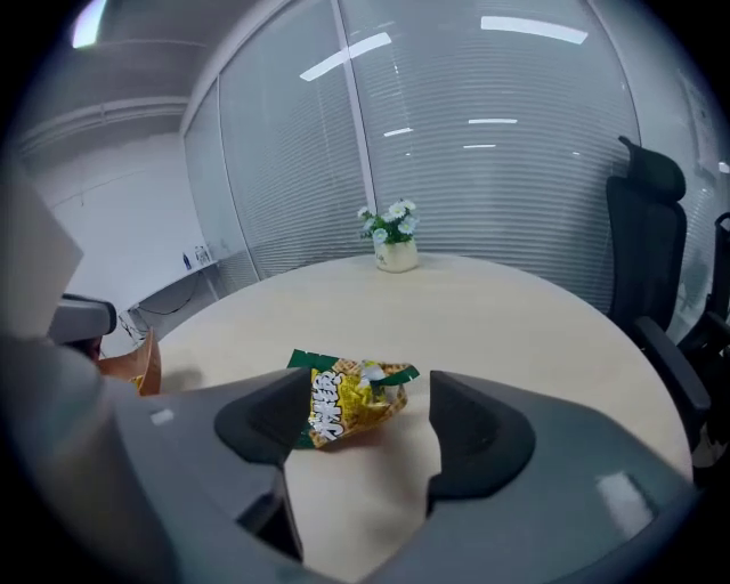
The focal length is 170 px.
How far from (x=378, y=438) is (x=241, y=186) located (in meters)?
1.42

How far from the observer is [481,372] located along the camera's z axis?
15.1 cm

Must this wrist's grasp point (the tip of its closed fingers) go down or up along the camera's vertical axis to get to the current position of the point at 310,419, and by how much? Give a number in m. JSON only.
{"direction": "down", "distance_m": 0.063}

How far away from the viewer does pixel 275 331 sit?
0.28 meters

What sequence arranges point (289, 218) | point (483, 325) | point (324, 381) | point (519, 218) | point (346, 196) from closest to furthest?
point (324, 381), point (483, 325), point (519, 218), point (346, 196), point (289, 218)

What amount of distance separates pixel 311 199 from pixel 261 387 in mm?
852

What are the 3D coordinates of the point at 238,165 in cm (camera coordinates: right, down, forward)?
(-85.3, -80.6, 84.3)

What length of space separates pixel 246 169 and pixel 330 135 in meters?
0.67

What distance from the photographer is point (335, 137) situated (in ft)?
1.85

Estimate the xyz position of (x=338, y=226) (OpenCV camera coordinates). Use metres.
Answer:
(-0.133, -0.275, 0.747)

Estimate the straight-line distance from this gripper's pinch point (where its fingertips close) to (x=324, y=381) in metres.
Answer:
0.07

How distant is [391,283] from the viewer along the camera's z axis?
0.39 metres

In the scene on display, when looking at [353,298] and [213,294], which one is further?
[213,294]

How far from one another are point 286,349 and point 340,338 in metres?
0.08

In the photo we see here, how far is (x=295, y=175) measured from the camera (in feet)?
2.35

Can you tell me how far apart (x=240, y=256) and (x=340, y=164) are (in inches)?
47.57

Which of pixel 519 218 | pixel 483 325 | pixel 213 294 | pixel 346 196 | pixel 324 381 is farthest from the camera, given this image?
pixel 213 294

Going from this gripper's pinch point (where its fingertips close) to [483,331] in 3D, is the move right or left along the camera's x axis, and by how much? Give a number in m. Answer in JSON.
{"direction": "right", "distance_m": 0.161}

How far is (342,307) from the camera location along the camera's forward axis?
32.6 cm

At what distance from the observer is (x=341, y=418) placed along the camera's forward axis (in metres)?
0.12

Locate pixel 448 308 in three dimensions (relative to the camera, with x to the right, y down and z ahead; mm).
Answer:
(131, 34, 263)

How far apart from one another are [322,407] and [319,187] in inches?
32.05

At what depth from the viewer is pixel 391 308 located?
0.962ft

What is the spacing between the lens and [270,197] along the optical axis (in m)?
0.84

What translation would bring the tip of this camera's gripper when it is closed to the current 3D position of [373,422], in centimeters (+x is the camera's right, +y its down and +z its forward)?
(1.1, 4.6, 0.1)

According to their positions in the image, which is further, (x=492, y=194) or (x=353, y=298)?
(x=492, y=194)

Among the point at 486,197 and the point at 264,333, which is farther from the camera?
the point at 486,197
